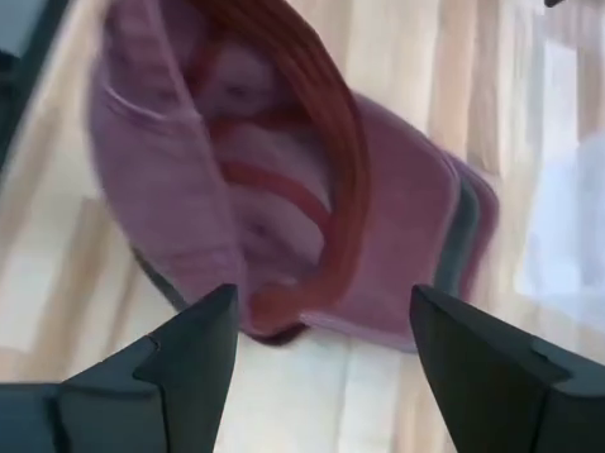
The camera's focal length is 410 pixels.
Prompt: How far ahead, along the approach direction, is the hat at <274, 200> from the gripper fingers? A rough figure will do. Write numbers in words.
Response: sixteen centimetres

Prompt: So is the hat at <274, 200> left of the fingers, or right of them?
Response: left

